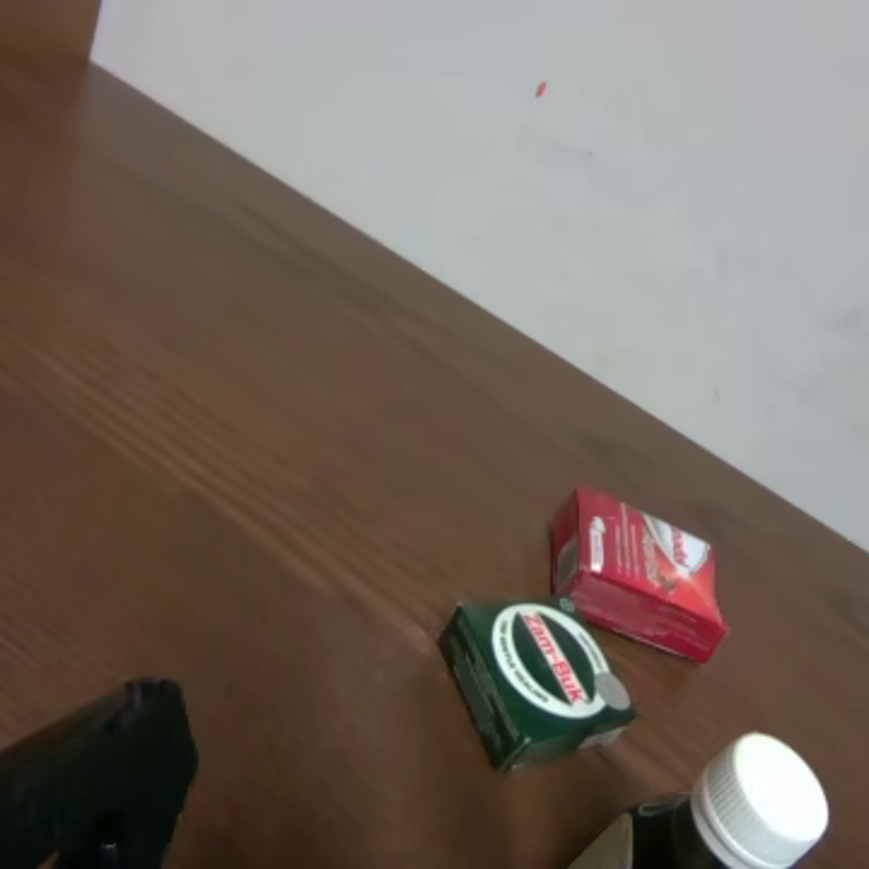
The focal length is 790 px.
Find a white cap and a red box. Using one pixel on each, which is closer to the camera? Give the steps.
White cap: pixel (756, 805), depth ≈ 19.1 cm
Red box: pixel (640, 575), depth ≈ 38.2 cm
Comparison: 19.1 < 38.2
Answer: white cap
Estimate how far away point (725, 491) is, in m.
0.594
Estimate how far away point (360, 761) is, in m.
0.273
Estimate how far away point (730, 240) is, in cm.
56.9
